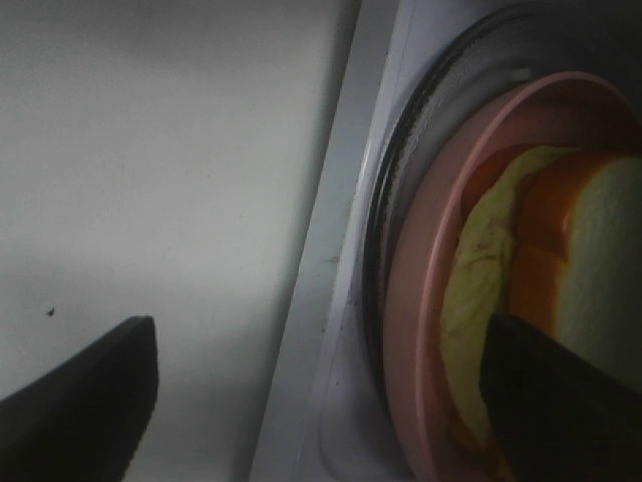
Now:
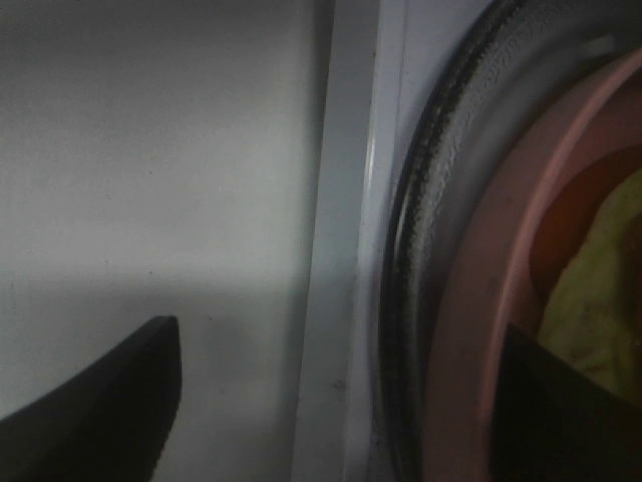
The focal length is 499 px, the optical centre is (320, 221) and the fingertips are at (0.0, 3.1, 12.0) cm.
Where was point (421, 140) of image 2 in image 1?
[411, 108]
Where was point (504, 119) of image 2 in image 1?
[459, 107]
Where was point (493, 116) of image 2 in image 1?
[452, 104]
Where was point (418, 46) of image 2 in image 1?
[416, 47]
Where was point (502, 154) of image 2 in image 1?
[454, 129]
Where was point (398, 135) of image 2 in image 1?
[396, 103]
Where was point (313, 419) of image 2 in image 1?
[309, 285]
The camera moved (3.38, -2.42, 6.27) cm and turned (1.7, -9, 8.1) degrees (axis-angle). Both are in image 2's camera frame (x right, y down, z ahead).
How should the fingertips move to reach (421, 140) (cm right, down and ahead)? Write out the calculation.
In image 1: (411, 108)
Lens distortion: small
Without the rotation = (411, 108) rotated by (-1.7, 9, -8.1) degrees = (477, 102)
Shift in x = 477 - 421 = 56 px
Pixels from centre = 477 - 320 = 157 px
Depth = (focal length * move right - pixels from centre * move ahead) / shift = (499 * 3.38 - 157 * 6.27) / 56 = (1686.62 - 984.39) / 56 = 702.23 / 56 = 12.5 cm
Right of the camera = (x - centre x) * depth / focal length = (421 - 320) * 12.5 / 499 = 2.5 cm
Down from the camera = (y - centre y) * depth / focal length = (140 - 221) * 12.5 / 499 = -2.0 cm
From the fingertips = (right, down, depth) - fingertips = (2.5, -2.0, 12.5) - (0.0, 3.1, 12.0) = (2.5, -5.1, 0.5) cm
Would the fingertips close on that exact spot? no
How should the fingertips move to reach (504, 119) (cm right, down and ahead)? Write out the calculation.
In image 1: (459, 107)
Lens distortion: small
Without the rotation = (459, 107) rotated by (-1.7, 9, -8.1) degrees = (529, 92)
Shift in y = 92 - 119 = -27 px
Pixels from centre = 92 - 221 = -129 px
Depth = (focal length * move down - pixels from centre * move ahead) / shift = (499 * (-2.42) - (-129) * 6.27) / (-27) = (-1207.58 - (-808.83)) / (-27) = -398.75 / (-27) = 14.8 cm
Right of the camera = (x - centre x) * depth / focal length = (504 - 320) * 14.8 / 499 = 5.5 cm
Down from the camera = (y - centre y) * depth / focal length = (119 - 221) * 14.8 / 499 = -3.0 cm
From the fingertips = (right, down, depth) - fingertips = (5.5, -3.0, 14.8) - (0.0, 3.1, 12.0) = (5.5, -6.1, 2.8) cm
Would the fingertips close on that exact spot? no
